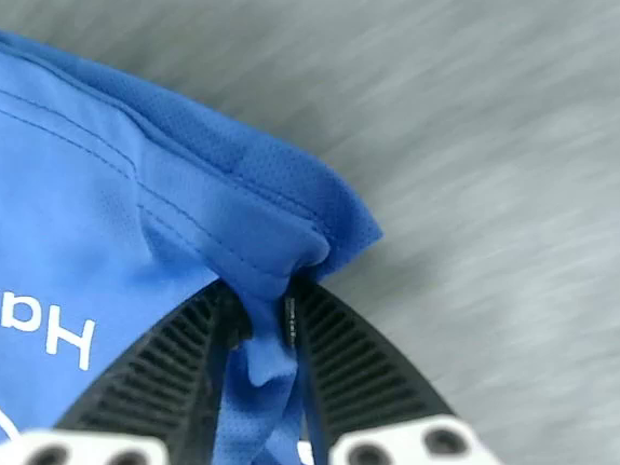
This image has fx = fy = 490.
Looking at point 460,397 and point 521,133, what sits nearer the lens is point 521,133.
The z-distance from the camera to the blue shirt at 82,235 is 6.0in.
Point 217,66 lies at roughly 5.7in from the camera.
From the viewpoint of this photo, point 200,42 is 5.7in away.
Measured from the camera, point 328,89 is 5.5in away.
